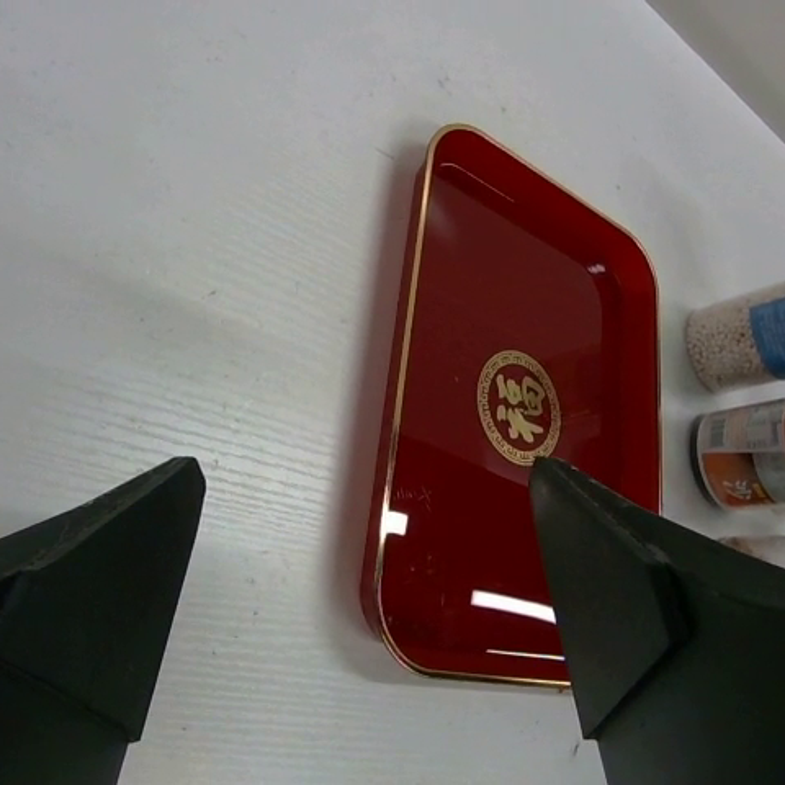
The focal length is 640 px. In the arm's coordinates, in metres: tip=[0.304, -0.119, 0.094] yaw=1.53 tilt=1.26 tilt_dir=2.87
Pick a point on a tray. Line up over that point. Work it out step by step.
Tray: at (524, 344)
Going straight down, the gripper lands at: (223, 512)
Gap right in the image ≈ 0.144 m
Gap up in the image ≈ 0.093 m
Image right, in the arm's axes = (cos(yaw), sin(yaw)) = (cos(1.53), sin(1.53)) = (0.041, 0.999)
Image up, in the arm's axes = (-sin(yaw), cos(yaw)) = (-0.999, 0.041)
Move = gap right × image right + gap up × image up = 0.144 × (0.041, 0.999) + 0.093 × (-0.999, 0.041) = (-0.087, 0.148) m
Target = tip + move = (0.304, -0.119) + (-0.087, 0.148) = (0.217, 0.029) m
Distance to move = √((-0.087)² + 0.148²) = 0.172 m
Lined up before the move (within 0.02 m)? 0.172 ≥ 0.02, so no
